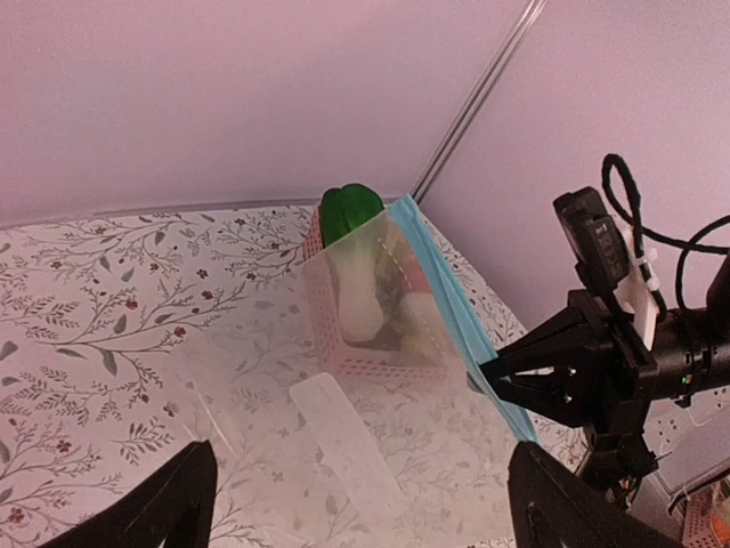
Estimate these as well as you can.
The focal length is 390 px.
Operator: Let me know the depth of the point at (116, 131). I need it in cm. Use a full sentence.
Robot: In this image, the depth of the point at (116, 131) is roughly 45.1 centimeters.
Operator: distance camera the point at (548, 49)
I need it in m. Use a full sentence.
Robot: The point at (548, 49) sits 0.717 meters from the camera.
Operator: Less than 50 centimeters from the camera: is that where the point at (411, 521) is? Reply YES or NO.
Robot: YES.
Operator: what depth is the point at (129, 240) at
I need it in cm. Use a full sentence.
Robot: From where the picture was taken, the point at (129, 240) is about 49.8 centimeters away.
